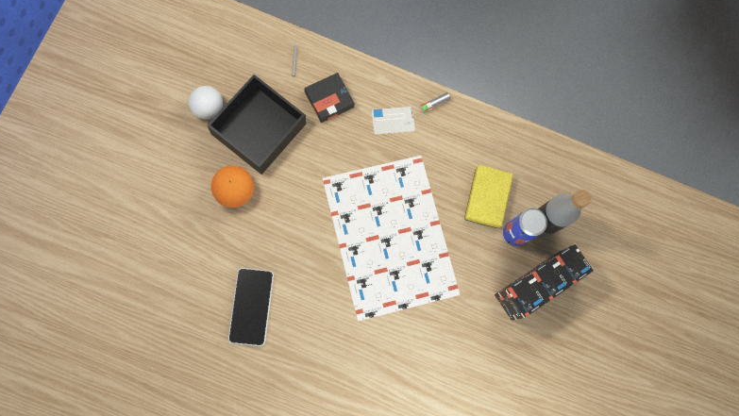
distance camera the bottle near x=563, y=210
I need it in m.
1.31m.

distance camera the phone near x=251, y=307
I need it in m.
1.39m.

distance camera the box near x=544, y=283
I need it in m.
1.35m.

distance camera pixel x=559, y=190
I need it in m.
1.49m.

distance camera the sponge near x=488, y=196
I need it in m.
1.45m.

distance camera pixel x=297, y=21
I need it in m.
2.18m.

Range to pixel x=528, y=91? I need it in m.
2.18m.

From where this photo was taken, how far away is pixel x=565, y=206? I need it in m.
1.29m.

